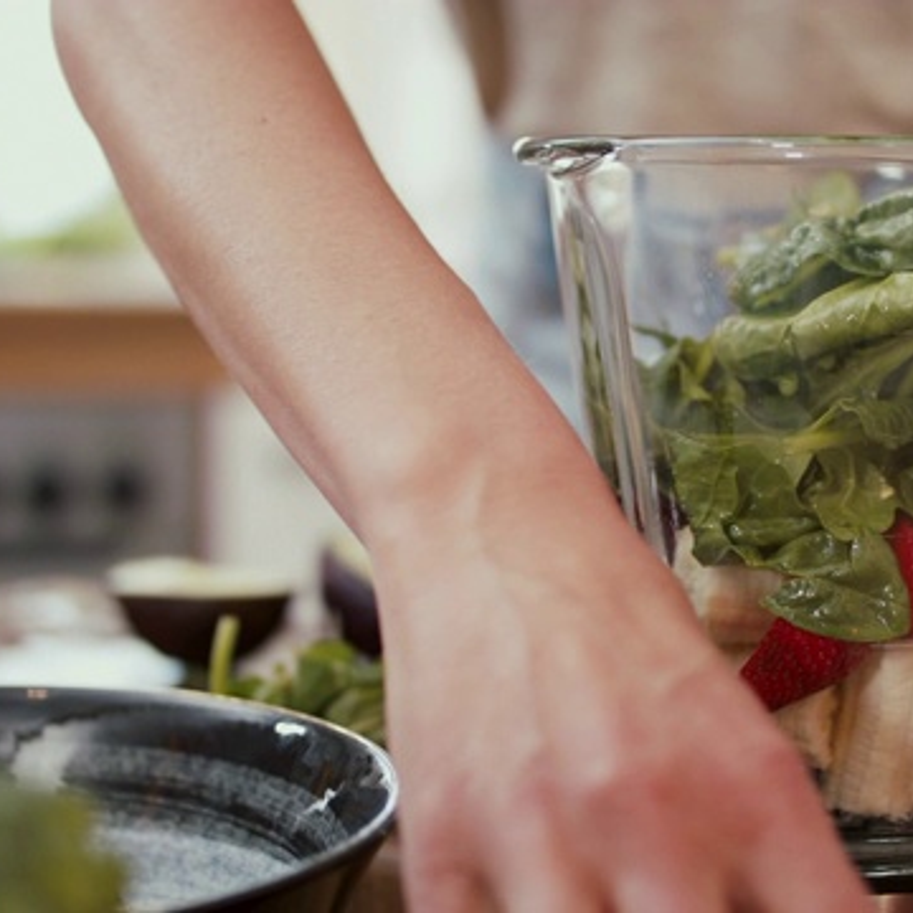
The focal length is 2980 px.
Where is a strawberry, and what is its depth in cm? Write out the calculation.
Pixel: (797, 663)
Opposite edges: (741, 675), (868, 647)
Span in pixels = sqrt((868 - 741)^2 + (675 - 647)^2) = 130 px
Real span ≈ 3.2 cm
Distance = focal length * real span / span in pixels = 2980 * 3.2 / 130 = 73.4 cm
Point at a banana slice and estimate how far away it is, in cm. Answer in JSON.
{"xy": [901, 726], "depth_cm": 73.4}
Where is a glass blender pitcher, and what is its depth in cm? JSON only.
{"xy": [896, 442], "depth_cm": 72.5}
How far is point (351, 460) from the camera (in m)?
0.697
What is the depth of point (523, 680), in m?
0.637
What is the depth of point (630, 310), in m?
0.787
